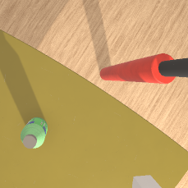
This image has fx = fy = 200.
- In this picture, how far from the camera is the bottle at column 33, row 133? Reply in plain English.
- Estimated at 0.42 meters.
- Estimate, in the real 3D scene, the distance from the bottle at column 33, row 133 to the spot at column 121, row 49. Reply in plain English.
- approx 1.09 meters
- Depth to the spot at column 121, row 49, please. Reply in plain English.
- Approximately 1.38 meters.
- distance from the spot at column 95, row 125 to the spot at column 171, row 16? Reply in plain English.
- Around 1.28 meters, point to point.
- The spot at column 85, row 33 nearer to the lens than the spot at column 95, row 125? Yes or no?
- No
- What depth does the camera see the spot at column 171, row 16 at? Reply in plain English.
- Close to 1.42 meters.
